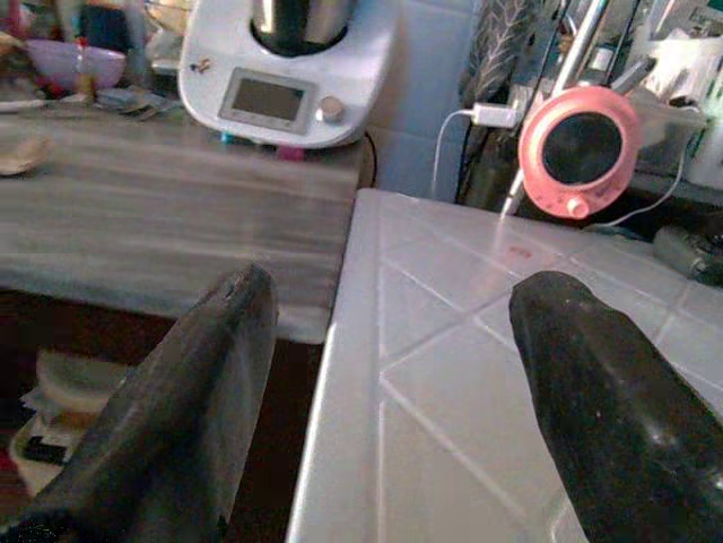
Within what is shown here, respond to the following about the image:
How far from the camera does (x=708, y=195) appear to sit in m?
0.568

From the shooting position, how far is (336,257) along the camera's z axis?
1.208ft

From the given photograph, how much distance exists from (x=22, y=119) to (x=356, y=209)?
429 millimetres

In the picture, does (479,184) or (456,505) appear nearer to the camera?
(456,505)

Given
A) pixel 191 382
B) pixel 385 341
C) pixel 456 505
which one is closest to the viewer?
pixel 191 382

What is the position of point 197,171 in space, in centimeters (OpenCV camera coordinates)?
(-17.8, -10.2, 49.7)

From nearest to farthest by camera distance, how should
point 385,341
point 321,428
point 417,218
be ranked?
point 321,428 → point 385,341 → point 417,218

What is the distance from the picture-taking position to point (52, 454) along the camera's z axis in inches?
26.84

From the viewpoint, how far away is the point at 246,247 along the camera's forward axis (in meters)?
0.354

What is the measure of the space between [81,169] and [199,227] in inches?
6.62

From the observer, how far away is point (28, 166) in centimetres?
39.8

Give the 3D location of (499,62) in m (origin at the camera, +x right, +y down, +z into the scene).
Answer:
(0.211, -0.307, 0.690)

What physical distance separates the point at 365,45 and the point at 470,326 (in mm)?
502

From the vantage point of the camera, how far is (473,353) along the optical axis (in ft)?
0.923

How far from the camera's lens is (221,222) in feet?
1.271

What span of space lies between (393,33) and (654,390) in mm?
695

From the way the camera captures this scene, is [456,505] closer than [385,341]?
Yes

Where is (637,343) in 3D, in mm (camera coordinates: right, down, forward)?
(43, 12, 71)

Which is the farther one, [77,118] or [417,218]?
[77,118]

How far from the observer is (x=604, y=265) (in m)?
0.488

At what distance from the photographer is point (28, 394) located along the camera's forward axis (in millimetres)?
741

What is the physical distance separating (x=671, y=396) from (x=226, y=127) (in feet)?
2.060

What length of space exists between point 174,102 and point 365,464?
75.8 cm
